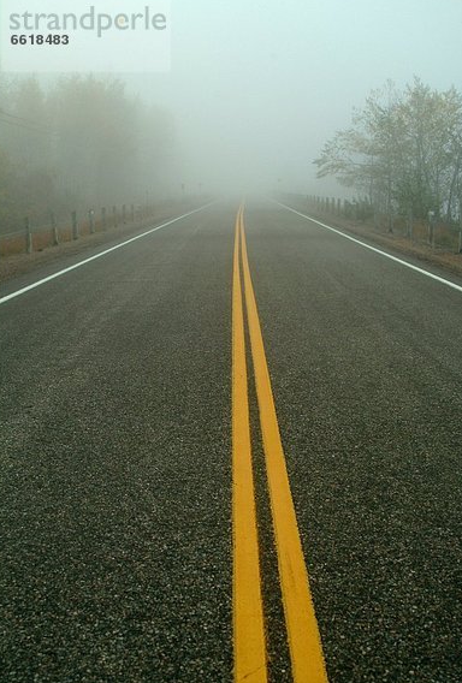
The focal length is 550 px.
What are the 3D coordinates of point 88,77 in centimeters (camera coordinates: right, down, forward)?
(-1549, -2869, 6035)

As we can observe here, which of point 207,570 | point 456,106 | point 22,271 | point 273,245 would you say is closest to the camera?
point 207,570

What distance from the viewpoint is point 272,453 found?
373 cm

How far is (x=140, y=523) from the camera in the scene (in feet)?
9.84

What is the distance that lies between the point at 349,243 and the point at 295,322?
1064 cm

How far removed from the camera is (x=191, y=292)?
944 centimetres

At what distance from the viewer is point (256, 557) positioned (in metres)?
2.69

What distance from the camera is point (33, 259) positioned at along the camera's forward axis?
49.0 ft

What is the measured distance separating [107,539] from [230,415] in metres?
1.71

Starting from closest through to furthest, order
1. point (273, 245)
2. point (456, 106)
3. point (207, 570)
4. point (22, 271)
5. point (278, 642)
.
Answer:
point (278, 642)
point (207, 570)
point (22, 271)
point (273, 245)
point (456, 106)

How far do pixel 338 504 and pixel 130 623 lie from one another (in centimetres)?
135

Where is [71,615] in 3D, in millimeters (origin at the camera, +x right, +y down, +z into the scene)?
(-682, 1171, 2367)

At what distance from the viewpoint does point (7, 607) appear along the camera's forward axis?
242 cm

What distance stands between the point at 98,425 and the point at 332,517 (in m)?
2.06

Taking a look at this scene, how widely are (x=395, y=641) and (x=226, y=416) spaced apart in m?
2.37

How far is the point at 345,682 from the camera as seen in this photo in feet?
6.60

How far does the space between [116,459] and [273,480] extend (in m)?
1.09

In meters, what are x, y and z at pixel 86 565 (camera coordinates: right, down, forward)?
(-0.70, 1.08, 2.67)

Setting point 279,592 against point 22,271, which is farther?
point 22,271

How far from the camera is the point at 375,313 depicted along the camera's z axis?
7837 mm

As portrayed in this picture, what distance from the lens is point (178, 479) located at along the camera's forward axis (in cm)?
344

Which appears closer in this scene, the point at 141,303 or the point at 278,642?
the point at 278,642

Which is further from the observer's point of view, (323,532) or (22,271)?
(22,271)
